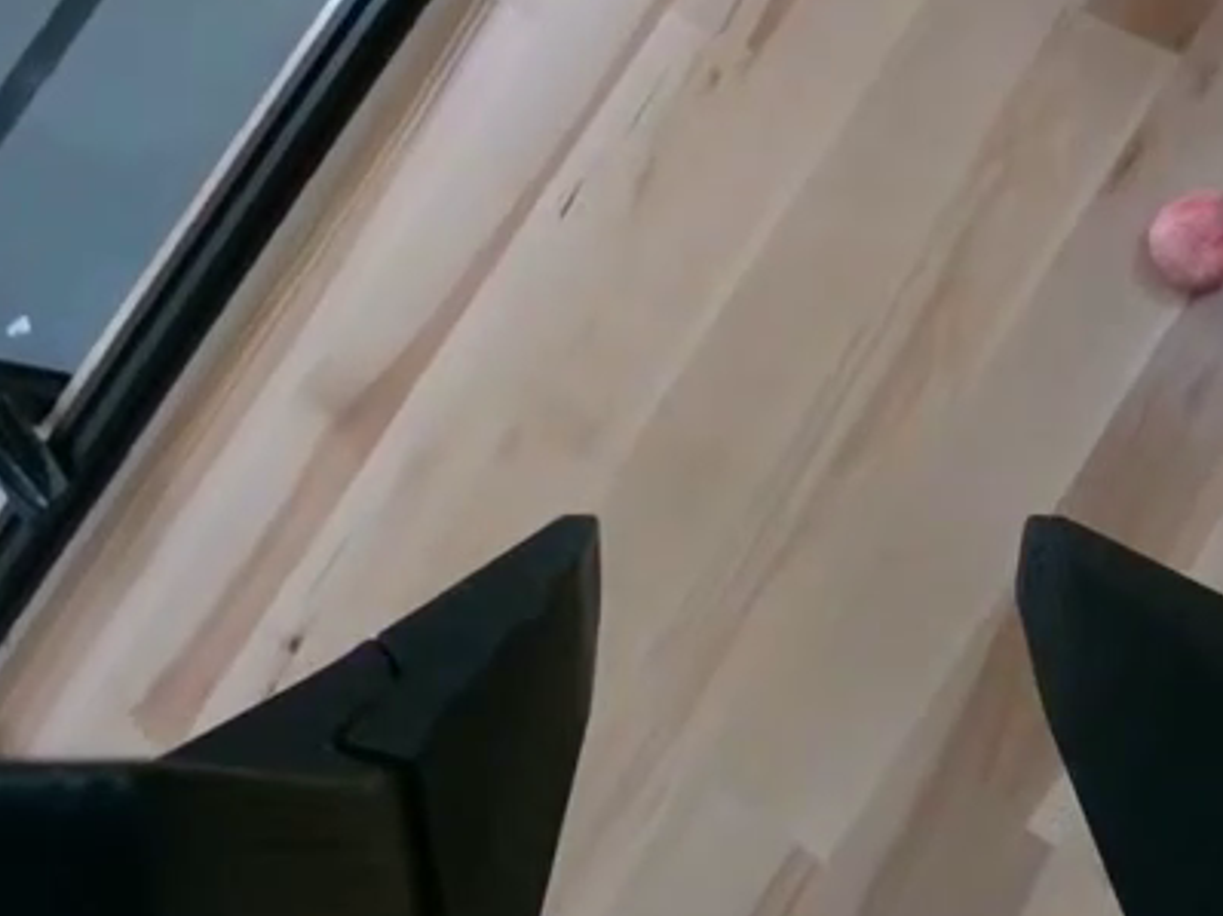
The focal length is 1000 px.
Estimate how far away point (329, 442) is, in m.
0.39
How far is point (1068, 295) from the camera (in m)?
0.34
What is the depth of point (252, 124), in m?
0.41
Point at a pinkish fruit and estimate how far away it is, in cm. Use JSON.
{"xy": [1193, 234], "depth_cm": 31.4}
